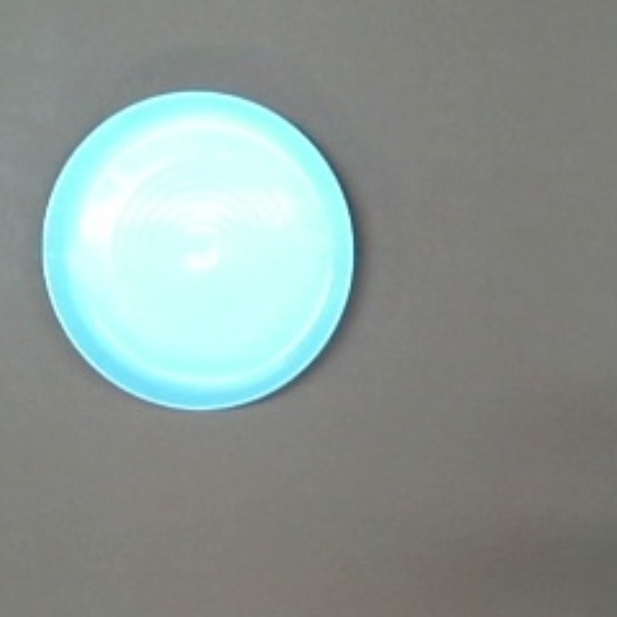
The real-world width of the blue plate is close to 183 mm.
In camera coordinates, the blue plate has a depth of 592 mm.
